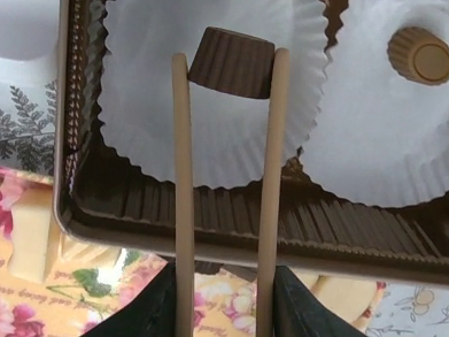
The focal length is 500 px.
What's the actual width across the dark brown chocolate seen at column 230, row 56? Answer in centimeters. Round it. The dark brown chocolate seen at column 230, row 56 is approximately 2 cm in width.
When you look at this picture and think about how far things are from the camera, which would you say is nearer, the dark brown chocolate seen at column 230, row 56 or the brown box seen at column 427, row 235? Comparing the dark brown chocolate seen at column 230, row 56 and the brown box seen at column 427, row 235, the smaller distance from the camera belongs to the dark brown chocolate.
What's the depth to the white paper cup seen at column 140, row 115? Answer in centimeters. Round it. From the viewpoint of this photo, the white paper cup seen at column 140, row 115 is 18 cm away.
